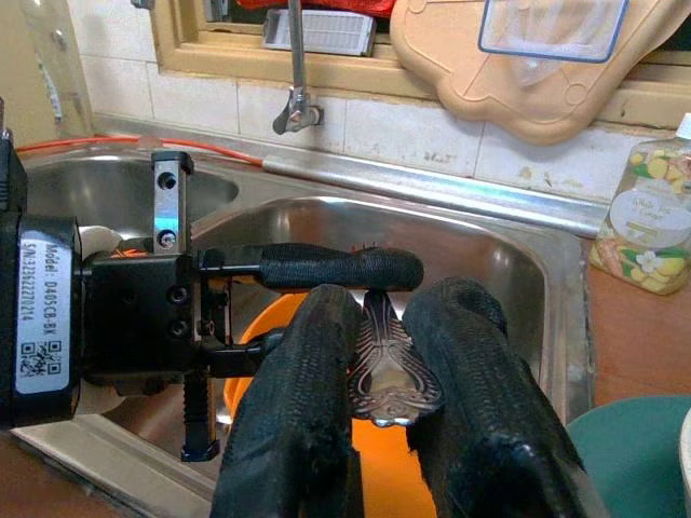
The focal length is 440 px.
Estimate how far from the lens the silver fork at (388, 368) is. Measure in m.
0.092
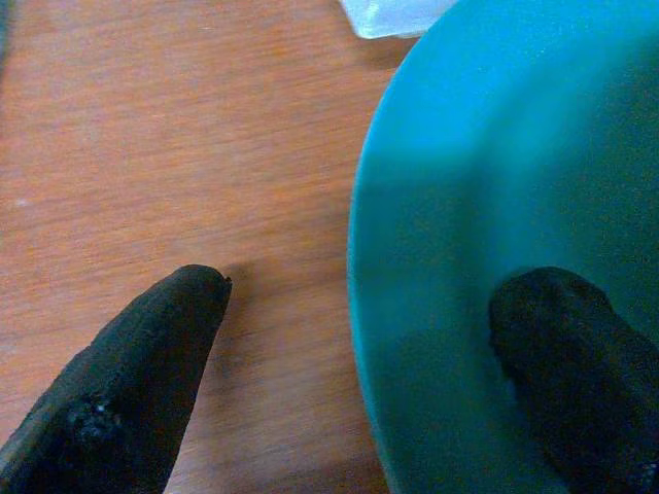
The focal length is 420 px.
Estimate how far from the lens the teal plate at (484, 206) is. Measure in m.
0.104
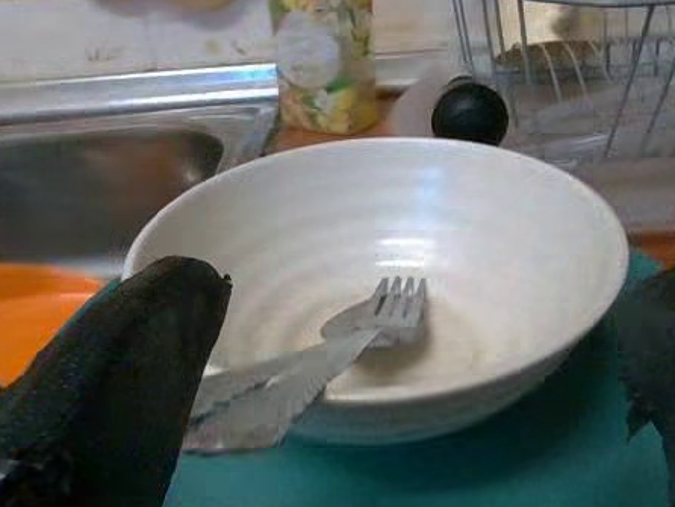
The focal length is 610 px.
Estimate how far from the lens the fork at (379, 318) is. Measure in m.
0.243
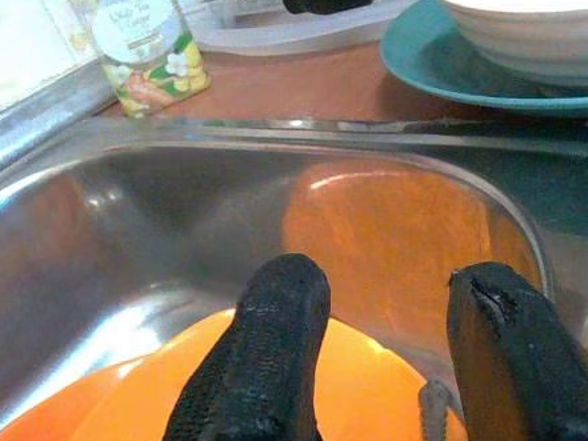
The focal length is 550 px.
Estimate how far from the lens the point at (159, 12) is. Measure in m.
0.423
